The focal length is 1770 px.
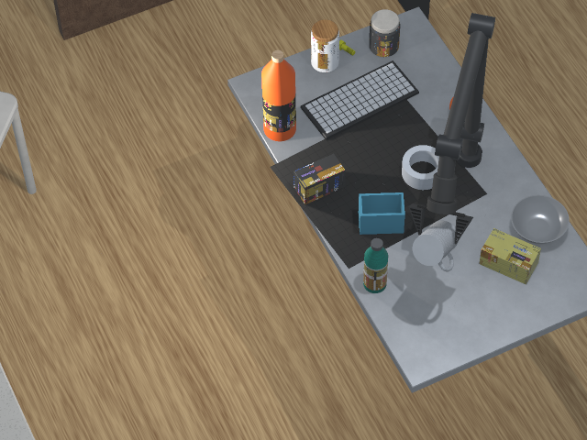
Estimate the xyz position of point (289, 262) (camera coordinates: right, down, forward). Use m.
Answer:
(-0.013, 0.132, 5.468)

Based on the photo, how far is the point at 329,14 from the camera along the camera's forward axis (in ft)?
19.82

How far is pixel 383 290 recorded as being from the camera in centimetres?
448.8

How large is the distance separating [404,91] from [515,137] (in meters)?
0.99

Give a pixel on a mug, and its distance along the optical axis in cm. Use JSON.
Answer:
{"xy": [436, 245], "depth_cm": 421.1}

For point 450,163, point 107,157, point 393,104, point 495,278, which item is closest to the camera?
point 450,163

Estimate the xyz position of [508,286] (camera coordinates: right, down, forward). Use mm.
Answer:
(546, 169, 4490)

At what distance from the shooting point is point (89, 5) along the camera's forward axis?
5.90 metres

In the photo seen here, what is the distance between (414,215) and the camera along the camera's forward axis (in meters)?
4.27

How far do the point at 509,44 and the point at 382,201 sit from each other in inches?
61.50

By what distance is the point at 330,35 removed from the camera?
478.2 cm

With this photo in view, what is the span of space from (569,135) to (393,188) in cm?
125.3

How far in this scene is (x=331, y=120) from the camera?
15.671 feet

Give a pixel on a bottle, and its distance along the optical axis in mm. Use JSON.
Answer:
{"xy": [279, 98], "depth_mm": 4608}

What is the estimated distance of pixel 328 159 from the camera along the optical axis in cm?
463.0

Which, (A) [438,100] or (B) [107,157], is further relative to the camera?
(B) [107,157]

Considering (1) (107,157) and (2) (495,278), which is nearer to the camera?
(2) (495,278)

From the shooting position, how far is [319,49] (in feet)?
15.78

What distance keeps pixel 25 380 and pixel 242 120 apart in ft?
3.79
